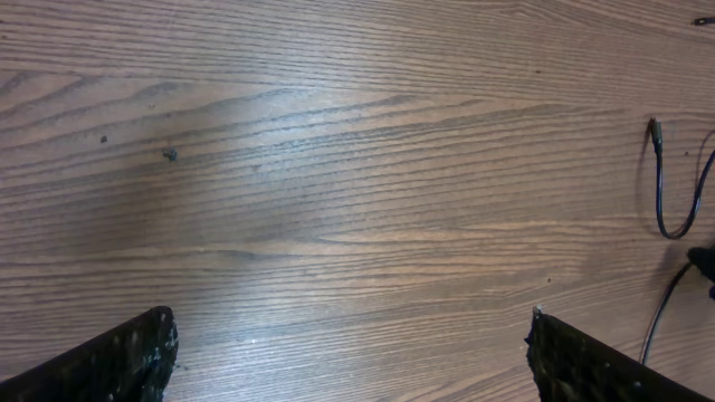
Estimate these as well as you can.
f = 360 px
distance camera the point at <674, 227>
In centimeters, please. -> Roughly 45.3 centimeters.
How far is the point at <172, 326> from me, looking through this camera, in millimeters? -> Maybe 95 millimeters.
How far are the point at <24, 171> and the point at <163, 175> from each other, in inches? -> Roughly 3.2 inches.
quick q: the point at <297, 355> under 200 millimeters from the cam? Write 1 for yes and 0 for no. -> 0
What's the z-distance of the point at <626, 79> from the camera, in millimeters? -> Roughly 393 millimeters.
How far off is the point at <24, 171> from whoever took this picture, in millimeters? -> 236 millimeters, roughly.
